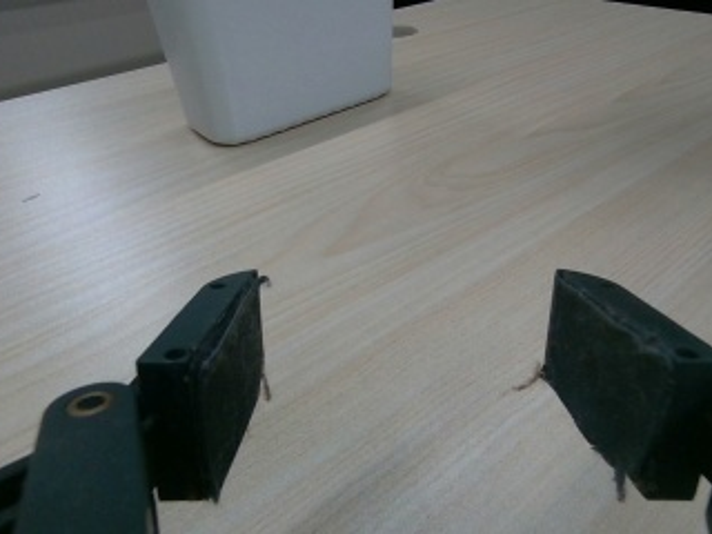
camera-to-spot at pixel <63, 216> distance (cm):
24.6
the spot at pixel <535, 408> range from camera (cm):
14.3
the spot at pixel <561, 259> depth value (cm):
19.5
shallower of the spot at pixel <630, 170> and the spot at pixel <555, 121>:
spot at pixel <630, 170>
